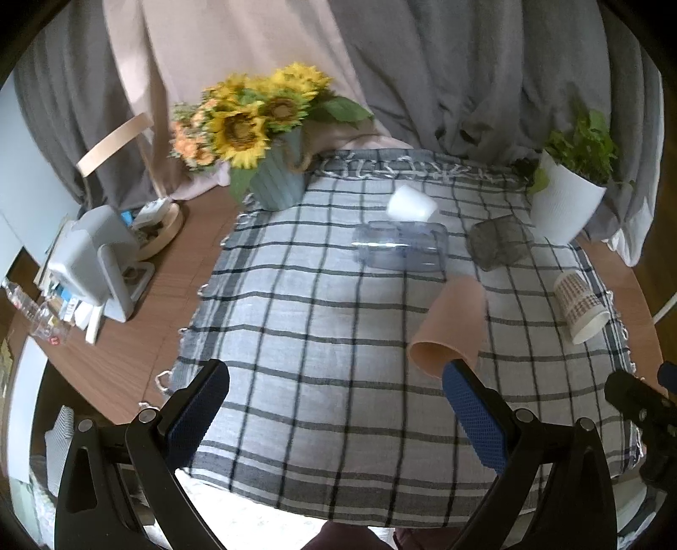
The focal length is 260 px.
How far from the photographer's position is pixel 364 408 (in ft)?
0.86

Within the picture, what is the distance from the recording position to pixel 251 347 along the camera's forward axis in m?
0.32

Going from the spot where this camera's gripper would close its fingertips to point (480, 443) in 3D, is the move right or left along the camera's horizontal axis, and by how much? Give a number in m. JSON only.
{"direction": "right", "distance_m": 0.050}

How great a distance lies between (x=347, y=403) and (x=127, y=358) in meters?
0.38

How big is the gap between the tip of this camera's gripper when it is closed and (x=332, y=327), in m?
0.20

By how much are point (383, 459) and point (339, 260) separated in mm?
278

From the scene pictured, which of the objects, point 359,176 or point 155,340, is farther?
point 359,176

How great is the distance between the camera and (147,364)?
324 millimetres

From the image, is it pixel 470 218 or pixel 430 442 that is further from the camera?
pixel 470 218

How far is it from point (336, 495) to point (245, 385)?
170mm

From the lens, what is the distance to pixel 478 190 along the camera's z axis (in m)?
0.47

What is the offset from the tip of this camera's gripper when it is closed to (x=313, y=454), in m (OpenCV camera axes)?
(-0.024, 0.144, 0.105)

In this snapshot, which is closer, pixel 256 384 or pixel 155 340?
pixel 256 384

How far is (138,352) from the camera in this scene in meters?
0.34

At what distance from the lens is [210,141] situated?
289 millimetres

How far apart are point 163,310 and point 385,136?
0.58 meters

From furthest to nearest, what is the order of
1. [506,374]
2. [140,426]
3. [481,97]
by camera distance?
[481,97] > [506,374] > [140,426]

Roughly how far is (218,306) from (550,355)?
484 millimetres

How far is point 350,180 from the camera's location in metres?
0.53

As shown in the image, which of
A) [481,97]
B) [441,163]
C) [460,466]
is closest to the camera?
[460,466]

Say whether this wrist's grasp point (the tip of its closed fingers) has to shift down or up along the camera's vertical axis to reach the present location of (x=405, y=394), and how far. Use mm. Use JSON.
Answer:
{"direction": "down", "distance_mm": 84}

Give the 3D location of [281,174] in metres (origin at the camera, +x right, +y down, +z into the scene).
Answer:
(-0.095, -0.198, 0.420)

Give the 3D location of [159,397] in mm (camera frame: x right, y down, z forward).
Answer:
(-256, 160, 290)

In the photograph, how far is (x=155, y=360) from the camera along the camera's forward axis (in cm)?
32.8

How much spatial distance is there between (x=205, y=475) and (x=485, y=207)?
24.73 inches

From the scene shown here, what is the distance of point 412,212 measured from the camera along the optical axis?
37.0cm

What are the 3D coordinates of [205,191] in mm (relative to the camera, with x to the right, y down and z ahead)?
(-356, -263, 616)
